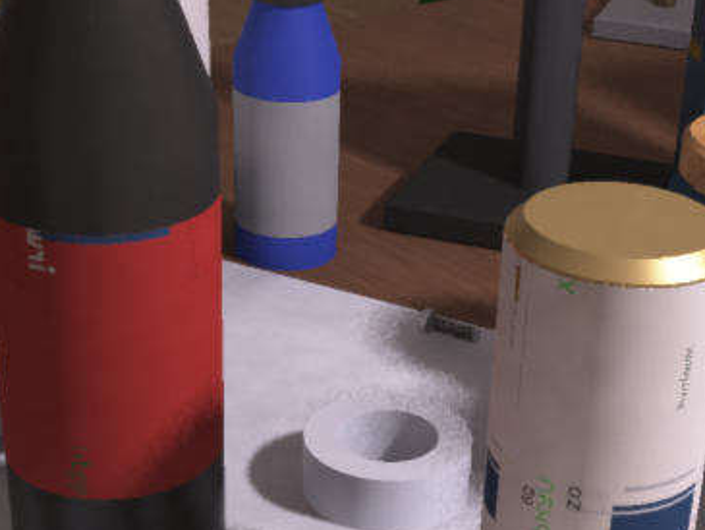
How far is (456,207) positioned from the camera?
660 mm

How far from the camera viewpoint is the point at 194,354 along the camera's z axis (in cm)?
39.5

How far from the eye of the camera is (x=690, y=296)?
321 mm

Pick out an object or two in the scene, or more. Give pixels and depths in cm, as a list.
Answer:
- can (595, 438): 33.3 cm

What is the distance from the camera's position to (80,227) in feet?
1.205
